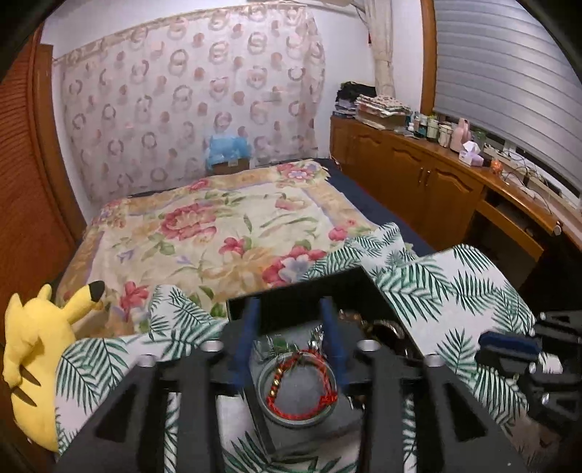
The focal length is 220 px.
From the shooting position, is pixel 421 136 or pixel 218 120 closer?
pixel 421 136

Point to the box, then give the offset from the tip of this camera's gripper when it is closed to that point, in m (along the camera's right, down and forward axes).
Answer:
(302, 295), offset (0.010, 0.007, 0.064)

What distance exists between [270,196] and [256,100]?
111.8 cm

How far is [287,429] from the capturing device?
0.138 metres

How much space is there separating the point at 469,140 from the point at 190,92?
76.85 inches

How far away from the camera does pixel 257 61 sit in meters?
1.318

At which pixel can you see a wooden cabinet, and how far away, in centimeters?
(418,171), 116.7 centimeters

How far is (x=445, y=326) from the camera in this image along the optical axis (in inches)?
8.04

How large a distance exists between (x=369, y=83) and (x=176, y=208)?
6.471ft

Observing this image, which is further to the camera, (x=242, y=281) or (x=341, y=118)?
(x=341, y=118)

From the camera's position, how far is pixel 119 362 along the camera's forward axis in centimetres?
16.7

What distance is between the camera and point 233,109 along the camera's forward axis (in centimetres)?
153.5

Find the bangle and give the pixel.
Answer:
[297, 418]

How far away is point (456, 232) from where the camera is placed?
1007 mm

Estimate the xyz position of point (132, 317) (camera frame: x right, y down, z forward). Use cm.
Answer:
(-43.9, 19.5, 48.7)

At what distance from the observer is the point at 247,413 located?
0.150 meters

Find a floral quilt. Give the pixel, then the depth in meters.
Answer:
(218, 226), 0.852 meters

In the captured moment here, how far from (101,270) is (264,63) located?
1.802m

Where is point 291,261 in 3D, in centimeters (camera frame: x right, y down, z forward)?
(0.1, 4.0, 65.8)

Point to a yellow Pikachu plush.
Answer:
[36,357]

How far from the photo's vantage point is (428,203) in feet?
3.815

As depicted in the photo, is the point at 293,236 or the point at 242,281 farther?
the point at 293,236
